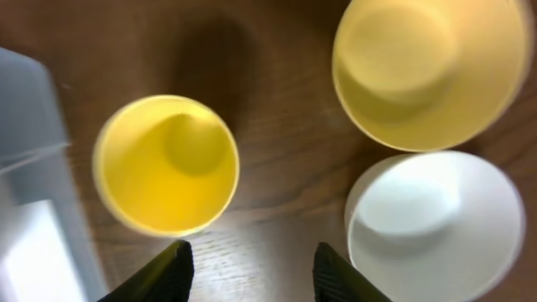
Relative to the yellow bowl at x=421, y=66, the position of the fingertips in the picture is lower.
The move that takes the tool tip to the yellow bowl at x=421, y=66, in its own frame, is 13.1 centimetres right, 4.5 centimetres up and 15.8 centimetres forward.
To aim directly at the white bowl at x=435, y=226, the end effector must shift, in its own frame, down.
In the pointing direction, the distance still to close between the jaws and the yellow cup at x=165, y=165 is 13.4 centimetres.
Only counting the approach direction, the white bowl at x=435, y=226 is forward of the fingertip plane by 12.8 centimetres.
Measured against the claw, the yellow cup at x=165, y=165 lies left.
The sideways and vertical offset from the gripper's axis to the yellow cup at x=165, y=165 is 6.7 centimetres left and 2.8 centimetres down.
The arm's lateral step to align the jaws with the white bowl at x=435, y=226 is 15.8 centimetres right.
